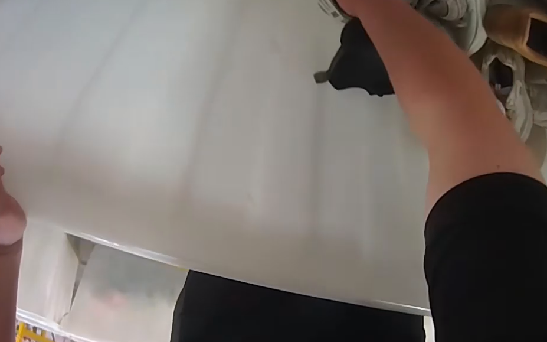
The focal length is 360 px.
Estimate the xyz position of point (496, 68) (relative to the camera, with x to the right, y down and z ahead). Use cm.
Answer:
(45.0, -22.4, 62.2)

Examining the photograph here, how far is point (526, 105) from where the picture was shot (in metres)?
0.62

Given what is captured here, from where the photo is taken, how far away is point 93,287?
2.14 metres

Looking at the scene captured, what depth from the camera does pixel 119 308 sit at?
211.7 cm

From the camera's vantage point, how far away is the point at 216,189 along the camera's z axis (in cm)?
39.1

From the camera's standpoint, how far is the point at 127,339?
2113 mm

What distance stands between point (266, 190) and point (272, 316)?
157 millimetres

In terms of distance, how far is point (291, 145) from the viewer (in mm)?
460

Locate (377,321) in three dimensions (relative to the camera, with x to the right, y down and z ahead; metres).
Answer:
(0.129, 0.187, 0.410)

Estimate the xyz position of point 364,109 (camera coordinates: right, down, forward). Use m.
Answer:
(0.142, -0.098, 0.556)

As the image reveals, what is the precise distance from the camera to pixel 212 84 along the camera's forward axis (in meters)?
0.45

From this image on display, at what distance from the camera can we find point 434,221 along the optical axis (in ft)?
0.81

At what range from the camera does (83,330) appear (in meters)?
2.07
